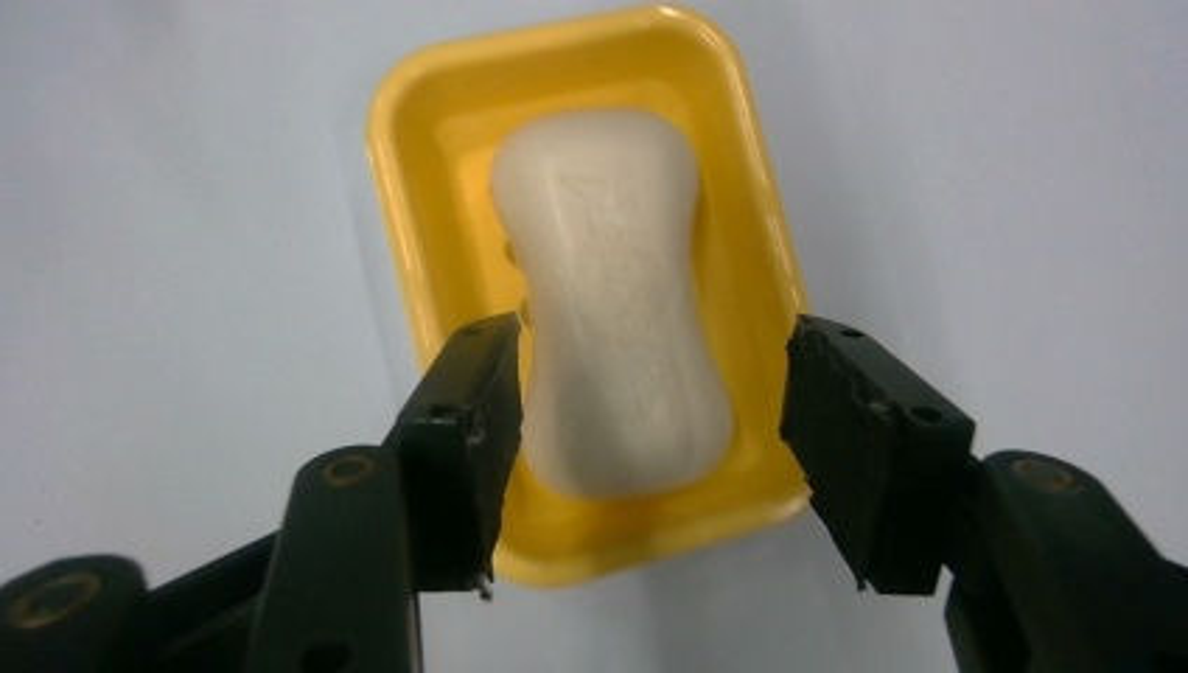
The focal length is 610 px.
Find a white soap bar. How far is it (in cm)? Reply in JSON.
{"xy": [629, 427], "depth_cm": 13.5}
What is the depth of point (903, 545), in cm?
7.1
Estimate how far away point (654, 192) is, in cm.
13.7
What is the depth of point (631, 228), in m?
0.14
